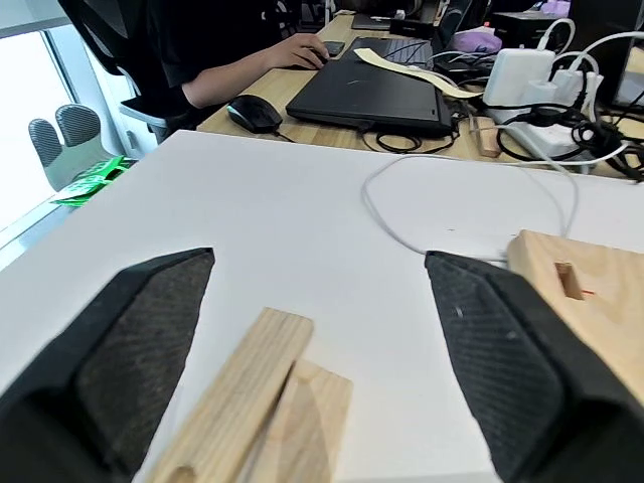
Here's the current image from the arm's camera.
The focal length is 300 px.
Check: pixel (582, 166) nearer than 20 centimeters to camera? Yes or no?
no

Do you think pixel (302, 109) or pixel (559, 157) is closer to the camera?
pixel (559, 157)

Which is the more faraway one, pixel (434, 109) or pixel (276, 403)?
pixel (434, 109)

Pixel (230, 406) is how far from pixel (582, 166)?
roughly 48.8 centimeters

